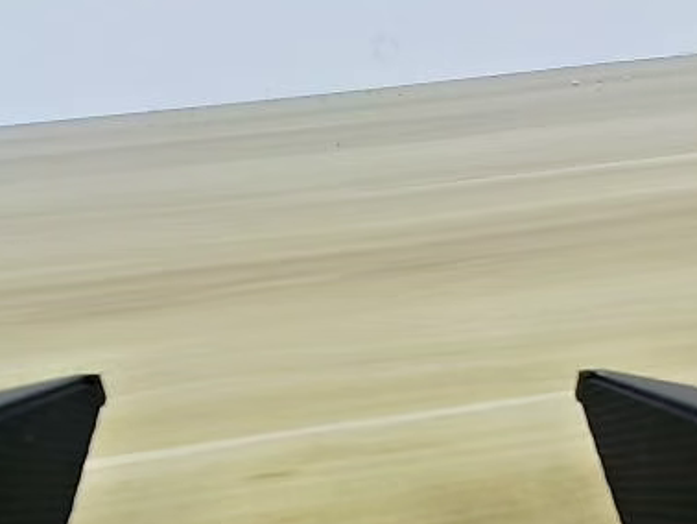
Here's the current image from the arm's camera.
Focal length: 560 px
Input: Would you say point (x=448, y=65) or point (x=367, y=384) is farther from the camera?
Output: Point (x=448, y=65).
Input: For my depth test, please say which of point (x=87, y=24) and point (x=144, y=318) is the farther object.
Output: Point (x=87, y=24).
Input: 0.99 meters: is point (x=17, y=65) farther than that from the camera? Write 1 for yes and 0 for no.
Output: 0
